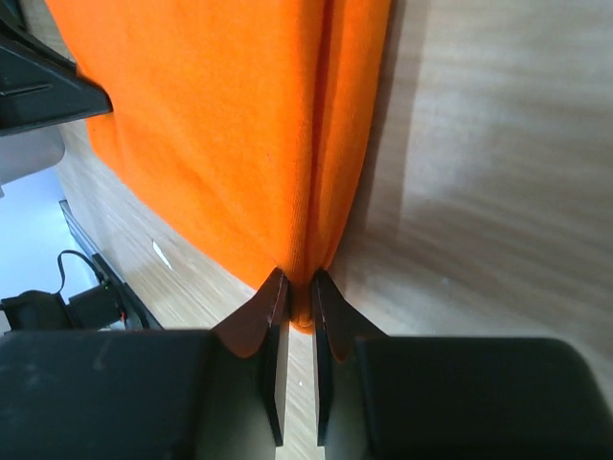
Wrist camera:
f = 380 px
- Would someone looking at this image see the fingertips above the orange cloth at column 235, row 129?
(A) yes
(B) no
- B
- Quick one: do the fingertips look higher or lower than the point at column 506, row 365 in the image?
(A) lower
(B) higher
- B
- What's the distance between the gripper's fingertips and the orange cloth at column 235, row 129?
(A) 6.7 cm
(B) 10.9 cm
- A
